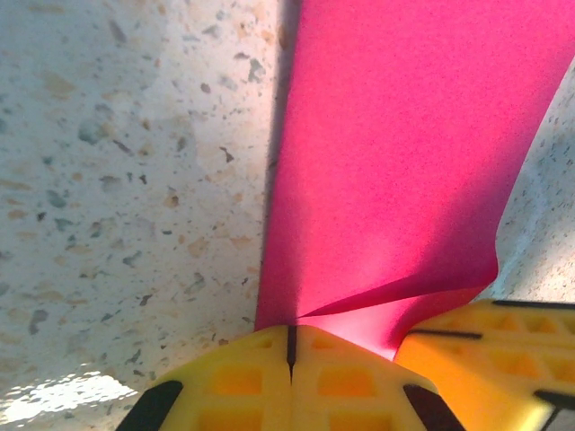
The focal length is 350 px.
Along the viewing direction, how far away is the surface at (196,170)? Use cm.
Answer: Maybe 6.2 centimetres.
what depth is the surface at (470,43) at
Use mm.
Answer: Roughly 81 millimetres.
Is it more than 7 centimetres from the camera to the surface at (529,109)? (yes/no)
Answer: yes
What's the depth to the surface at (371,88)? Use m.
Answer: Its depth is about 0.073 metres.
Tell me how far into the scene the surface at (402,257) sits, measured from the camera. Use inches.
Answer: Looks like 4.1 inches.
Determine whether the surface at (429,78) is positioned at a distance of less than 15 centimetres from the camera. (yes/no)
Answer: yes
